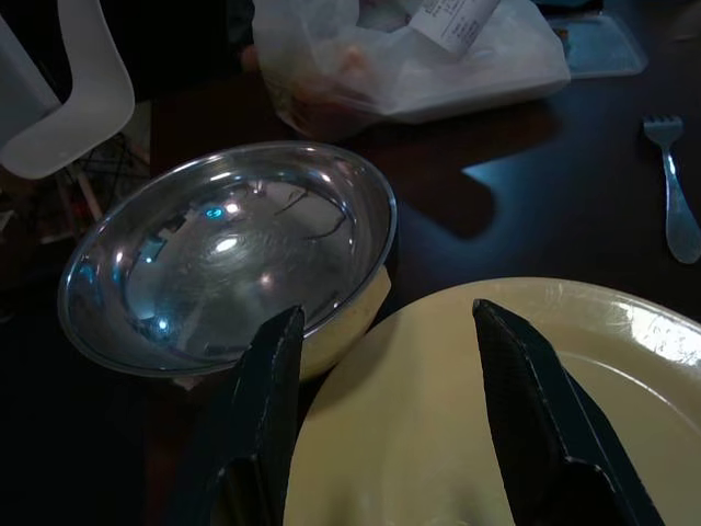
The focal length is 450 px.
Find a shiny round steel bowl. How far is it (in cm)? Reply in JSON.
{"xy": [249, 232], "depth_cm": 25.3}
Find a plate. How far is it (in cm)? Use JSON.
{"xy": [395, 449], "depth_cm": 19.7}
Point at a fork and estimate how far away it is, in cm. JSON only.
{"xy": [663, 130], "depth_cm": 33.5}
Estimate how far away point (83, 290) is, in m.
0.215
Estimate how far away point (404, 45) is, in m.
0.365
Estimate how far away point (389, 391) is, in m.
0.215
